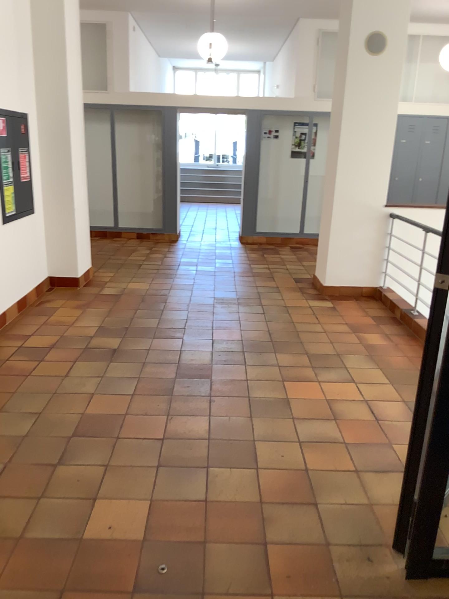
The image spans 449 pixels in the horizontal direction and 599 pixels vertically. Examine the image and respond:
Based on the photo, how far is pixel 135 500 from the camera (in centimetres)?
228

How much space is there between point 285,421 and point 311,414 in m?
0.19

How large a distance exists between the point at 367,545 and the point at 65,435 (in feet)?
5.47

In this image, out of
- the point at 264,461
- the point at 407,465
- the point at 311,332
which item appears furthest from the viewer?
the point at 311,332

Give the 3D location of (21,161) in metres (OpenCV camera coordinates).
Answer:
(-1.87, -1.21, 4.57)

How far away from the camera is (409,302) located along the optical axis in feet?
15.7

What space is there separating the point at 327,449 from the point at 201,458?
0.70 meters

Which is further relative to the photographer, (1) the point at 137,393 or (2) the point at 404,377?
(2) the point at 404,377

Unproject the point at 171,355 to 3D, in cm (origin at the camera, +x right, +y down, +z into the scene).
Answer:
(-41, 49, 389)

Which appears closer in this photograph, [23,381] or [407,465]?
[407,465]

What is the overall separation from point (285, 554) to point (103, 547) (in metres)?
0.74

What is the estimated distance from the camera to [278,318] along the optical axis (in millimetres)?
4797

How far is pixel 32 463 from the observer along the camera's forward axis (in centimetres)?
253

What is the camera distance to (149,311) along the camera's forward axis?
192 inches

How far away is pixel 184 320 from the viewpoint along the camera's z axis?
466 centimetres

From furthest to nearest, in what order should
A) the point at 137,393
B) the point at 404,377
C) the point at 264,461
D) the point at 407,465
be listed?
the point at 404,377
the point at 137,393
the point at 264,461
the point at 407,465

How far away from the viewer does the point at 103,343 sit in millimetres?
4062

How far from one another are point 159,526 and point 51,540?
1.44 feet

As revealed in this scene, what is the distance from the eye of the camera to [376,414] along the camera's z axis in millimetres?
3092

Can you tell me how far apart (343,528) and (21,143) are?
13.7 ft

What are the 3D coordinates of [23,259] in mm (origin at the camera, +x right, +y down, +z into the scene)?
(-1928, -319, 4773)

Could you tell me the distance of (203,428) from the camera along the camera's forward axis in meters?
2.90

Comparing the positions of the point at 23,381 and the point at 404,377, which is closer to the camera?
the point at 23,381
